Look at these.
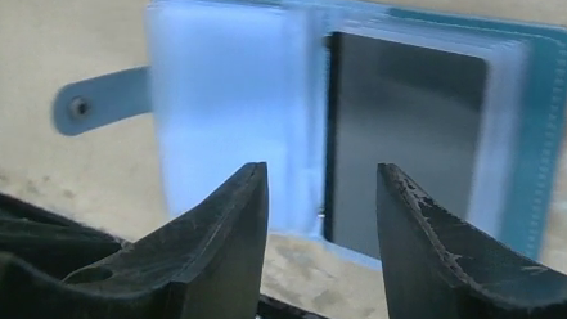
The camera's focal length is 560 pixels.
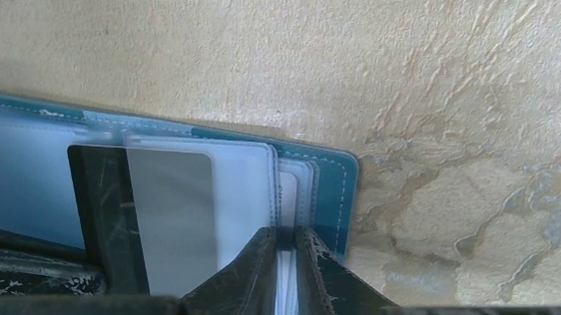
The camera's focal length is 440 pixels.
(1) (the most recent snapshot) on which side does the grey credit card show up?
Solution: Left.
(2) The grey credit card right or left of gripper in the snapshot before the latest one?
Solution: Right.
